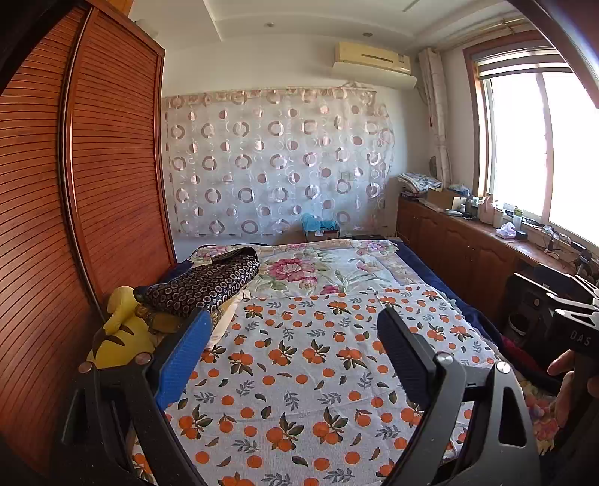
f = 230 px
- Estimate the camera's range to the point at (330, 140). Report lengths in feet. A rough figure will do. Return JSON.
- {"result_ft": 7}
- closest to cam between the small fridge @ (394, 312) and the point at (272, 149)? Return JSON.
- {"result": null}
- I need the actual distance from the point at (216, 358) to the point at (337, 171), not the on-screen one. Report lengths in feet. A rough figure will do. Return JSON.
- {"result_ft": 7}
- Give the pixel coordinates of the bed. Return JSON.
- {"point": [318, 374]}
